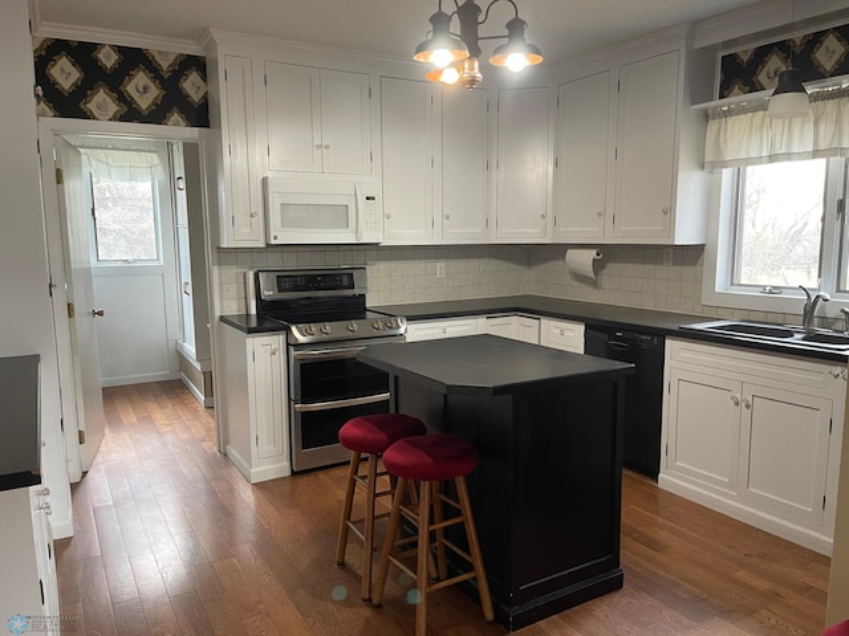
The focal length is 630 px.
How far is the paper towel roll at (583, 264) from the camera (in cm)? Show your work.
Edges: (564, 259), (601, 258)
Real size ≈ 26.8 cm
Size in the image = √((601 − 564)² + (259 − 258)²) = 37 px
Depth = focal length × real size / size in the image = 630 × 26.8 / 37 = 456.3 cm
